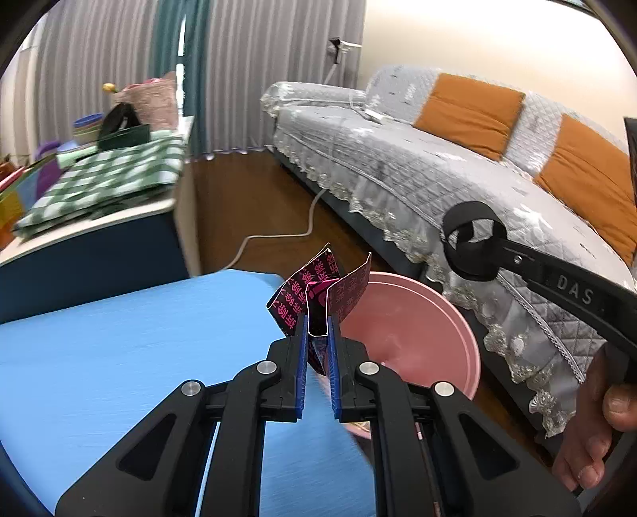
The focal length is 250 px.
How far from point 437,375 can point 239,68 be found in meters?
2.168

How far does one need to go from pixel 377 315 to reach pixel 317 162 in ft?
2.614

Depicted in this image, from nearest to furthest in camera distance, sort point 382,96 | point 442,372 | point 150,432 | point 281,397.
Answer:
point 150,432, point 281,397, point 442,372, point 382,96

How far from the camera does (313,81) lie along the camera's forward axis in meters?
1.738

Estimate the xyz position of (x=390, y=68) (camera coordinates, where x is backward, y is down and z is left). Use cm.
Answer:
(-127.2, -133.1, -49.8)

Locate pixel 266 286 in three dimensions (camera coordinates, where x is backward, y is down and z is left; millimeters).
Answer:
(-280, 32, 61)

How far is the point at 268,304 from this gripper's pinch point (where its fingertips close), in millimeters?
29

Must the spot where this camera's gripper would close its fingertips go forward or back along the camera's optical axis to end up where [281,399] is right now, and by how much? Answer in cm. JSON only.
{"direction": "back", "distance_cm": 6.7}

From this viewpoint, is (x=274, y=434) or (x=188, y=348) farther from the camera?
(x=188, y=348)

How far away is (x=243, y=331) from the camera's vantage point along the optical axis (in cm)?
22.8

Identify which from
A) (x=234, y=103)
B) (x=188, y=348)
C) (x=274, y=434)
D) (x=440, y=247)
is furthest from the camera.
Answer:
(x=234, y=103)

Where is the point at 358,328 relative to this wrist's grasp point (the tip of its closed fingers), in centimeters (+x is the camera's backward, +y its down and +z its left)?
(-28.5, 8.7, -7.1)

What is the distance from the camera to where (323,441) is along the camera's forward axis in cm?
15.3

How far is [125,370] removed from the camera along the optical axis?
0.534 feet

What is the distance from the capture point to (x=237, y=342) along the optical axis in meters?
0.217

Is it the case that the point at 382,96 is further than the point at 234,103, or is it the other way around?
the point at 234,103

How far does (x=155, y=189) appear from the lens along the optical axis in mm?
206

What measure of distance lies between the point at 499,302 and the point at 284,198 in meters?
1.013

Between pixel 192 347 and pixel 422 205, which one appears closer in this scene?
pixel 192 347

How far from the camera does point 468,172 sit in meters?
0.455

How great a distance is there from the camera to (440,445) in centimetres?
4.4

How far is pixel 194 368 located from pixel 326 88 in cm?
176.0

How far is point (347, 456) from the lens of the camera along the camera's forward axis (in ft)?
0.468

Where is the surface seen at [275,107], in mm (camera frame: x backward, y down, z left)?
(-1305, -953, 272)

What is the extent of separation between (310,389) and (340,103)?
174.3cm

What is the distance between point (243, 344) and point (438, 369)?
298mm

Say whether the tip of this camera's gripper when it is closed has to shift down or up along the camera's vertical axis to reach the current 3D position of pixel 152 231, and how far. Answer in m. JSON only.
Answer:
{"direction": "up", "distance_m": 0.064}
